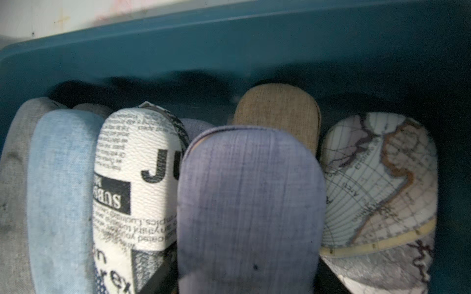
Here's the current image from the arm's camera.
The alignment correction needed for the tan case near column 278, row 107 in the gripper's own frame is 2.8 centimeters right and 6.2 centimeters up.
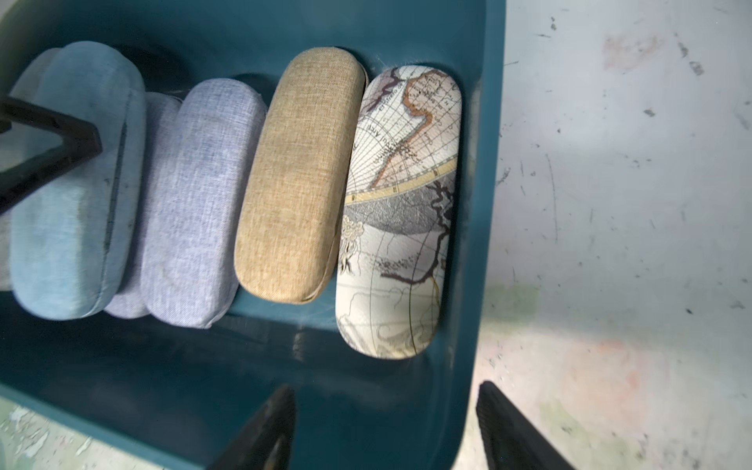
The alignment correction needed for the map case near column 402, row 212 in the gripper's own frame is 1.3 centimeters right and 3.7 centimeters up.
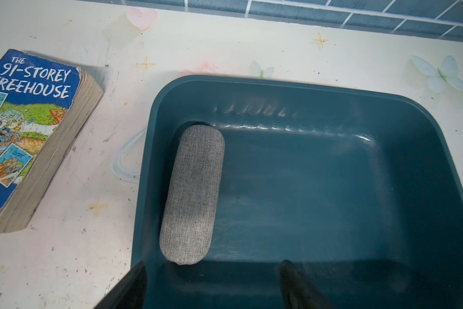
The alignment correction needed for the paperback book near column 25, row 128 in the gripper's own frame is 22.7 centimeters left and 3.1 centimeters up.
